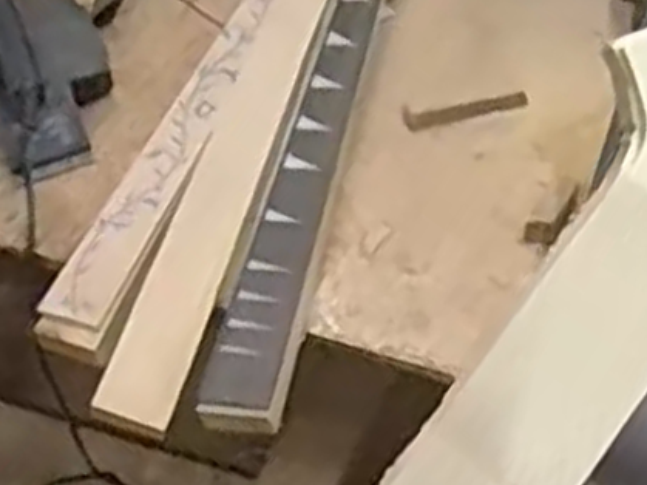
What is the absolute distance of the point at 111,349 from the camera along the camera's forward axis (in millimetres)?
911

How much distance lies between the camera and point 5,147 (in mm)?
1063

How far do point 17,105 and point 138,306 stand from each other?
0.875ft

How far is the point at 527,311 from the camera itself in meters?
0.371

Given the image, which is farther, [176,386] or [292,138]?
[292,138]

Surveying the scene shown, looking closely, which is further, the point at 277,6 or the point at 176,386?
the point at 277,6

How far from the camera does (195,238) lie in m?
0.962

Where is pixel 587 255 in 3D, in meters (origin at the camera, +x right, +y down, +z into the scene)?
(0.086, 0.004, 0.365)

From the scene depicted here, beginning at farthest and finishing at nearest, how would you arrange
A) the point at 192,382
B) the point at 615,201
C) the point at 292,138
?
1. the point at 292,138
2. the point at 192,382
3. the point at 615,201

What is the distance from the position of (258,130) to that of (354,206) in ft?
0.368

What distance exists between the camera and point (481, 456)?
380mm

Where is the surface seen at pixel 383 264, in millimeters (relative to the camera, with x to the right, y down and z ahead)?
(53, 19, 977)

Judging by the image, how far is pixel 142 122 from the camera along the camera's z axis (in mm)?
1124

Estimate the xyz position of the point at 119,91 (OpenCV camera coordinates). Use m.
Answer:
(-0.205, -0.152, 1.127)

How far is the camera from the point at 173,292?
94.0 centimetres

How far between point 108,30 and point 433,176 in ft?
1.274

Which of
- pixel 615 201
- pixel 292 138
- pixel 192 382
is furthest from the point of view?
pixel 292 138

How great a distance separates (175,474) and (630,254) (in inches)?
48.62

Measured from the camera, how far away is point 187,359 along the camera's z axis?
0.914 m

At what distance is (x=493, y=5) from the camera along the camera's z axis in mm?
1188

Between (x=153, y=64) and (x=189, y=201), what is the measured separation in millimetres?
240

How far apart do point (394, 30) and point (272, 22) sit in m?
0.137

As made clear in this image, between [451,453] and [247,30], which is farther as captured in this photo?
[247,30]
